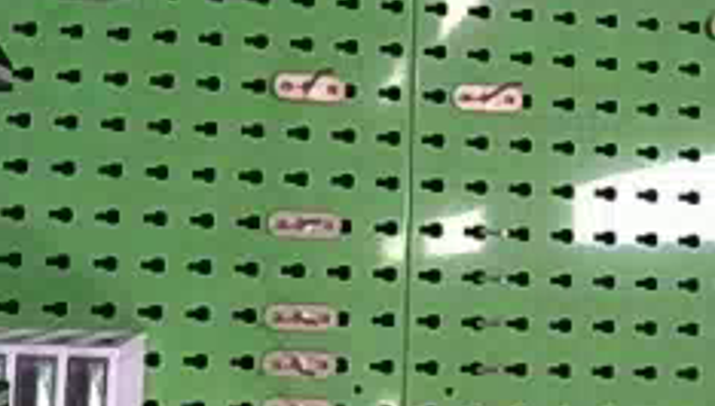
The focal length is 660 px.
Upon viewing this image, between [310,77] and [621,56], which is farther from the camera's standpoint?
[621,56]

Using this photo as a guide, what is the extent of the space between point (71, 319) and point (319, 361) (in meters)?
0.264

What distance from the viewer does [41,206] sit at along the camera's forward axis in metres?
0.662

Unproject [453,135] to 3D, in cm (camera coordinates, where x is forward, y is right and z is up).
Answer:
(74.5, 10.3, 7.3)

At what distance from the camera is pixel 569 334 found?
0.744 metres

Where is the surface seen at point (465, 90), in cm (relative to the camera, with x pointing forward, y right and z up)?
(75.3, 11.7, 12.4)

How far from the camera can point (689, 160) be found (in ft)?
2.657

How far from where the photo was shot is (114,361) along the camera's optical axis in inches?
20.42

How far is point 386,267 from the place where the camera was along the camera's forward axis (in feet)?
2.354

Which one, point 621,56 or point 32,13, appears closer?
point 32,13

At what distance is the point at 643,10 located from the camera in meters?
0.798

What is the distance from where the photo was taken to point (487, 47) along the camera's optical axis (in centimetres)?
76.2

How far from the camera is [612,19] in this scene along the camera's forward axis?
31.74 inches

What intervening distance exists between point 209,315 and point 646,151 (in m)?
0.533

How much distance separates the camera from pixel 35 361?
0.508m

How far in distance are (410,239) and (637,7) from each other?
0.377m

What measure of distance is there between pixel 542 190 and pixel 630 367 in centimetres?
21.9

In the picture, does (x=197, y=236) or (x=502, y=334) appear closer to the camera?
(x=197, y=236)

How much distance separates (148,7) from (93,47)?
0.073 meters

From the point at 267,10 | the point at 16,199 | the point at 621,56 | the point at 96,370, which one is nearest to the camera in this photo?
the point at 96,370

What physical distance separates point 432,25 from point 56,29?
16.15 inches

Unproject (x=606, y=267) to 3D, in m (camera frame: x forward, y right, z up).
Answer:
(0.760, 0.274, -0.072)

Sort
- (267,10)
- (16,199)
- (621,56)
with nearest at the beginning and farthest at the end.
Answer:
(16,199) → (267,10) → (621,56)
